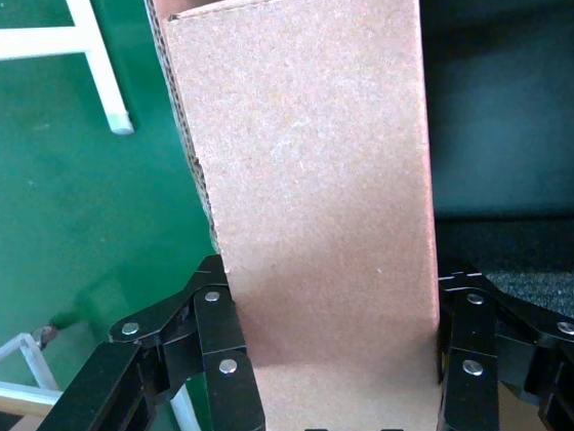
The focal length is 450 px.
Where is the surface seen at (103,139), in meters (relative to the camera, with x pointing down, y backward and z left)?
(-0.234, -1.381, 0.564)

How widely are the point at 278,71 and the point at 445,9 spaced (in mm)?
313

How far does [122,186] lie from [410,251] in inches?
56.90

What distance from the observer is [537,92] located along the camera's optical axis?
0.357 m

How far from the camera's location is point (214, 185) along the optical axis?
0.384ft

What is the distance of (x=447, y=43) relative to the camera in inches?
14.49

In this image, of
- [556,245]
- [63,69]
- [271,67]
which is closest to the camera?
[271,67]

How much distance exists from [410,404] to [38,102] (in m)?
1.569

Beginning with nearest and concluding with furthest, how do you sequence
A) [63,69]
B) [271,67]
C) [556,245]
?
[271,67] → [556,245] → [63,69]

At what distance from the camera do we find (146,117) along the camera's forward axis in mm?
1283

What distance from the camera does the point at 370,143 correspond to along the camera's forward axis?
10.8cm

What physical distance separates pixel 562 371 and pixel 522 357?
1.2cm

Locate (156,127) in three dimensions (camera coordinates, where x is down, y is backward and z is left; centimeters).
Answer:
(-25.0, -128.9, 37.3)

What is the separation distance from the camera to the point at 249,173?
0.115m

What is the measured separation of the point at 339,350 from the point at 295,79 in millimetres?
76

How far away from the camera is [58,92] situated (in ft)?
4.463

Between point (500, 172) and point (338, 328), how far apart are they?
0.323 metres

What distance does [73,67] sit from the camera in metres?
1.298

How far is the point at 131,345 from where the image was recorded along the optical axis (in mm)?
108

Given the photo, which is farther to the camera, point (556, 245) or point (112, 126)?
point (112, 126)

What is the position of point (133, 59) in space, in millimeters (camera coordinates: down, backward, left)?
(-418, -1209, 410)

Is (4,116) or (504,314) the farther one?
(4,116)
